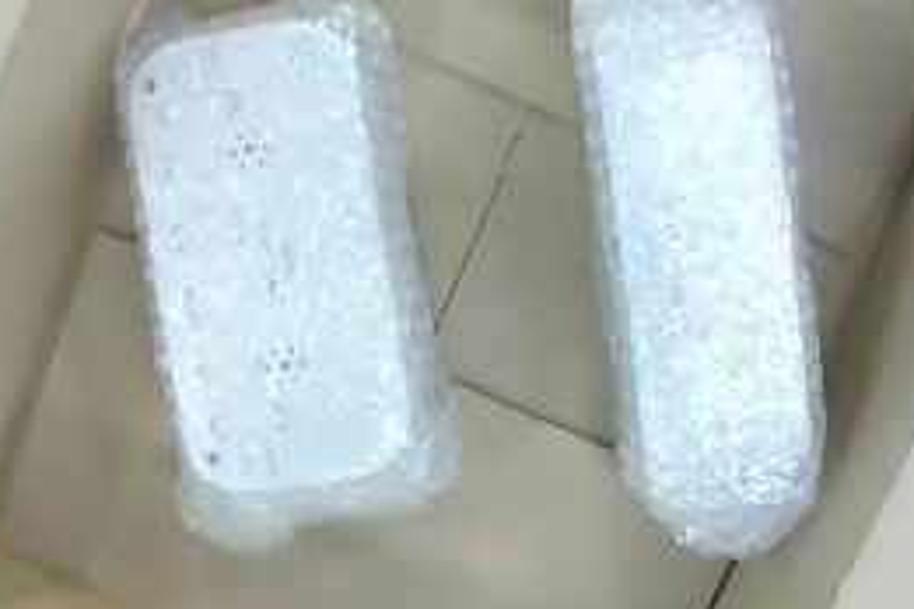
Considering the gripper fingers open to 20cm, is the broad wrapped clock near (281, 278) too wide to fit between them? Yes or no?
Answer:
no
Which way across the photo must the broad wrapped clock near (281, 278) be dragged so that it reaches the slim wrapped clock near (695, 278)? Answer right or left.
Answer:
right
